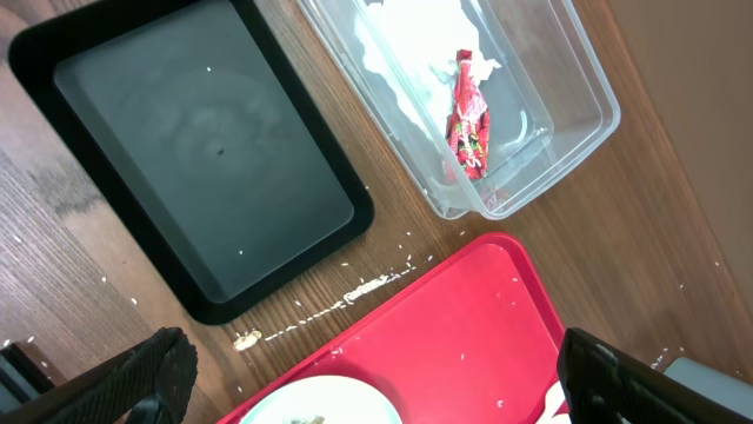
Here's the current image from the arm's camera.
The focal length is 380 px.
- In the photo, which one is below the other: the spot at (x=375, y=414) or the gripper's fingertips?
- The spot at (x=375, y=414)
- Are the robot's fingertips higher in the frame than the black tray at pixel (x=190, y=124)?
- No
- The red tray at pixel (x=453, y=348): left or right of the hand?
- Right
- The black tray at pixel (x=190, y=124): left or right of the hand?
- Left
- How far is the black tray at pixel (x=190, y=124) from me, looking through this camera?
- Around 0.35m
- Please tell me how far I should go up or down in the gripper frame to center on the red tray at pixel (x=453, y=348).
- 0.25m down
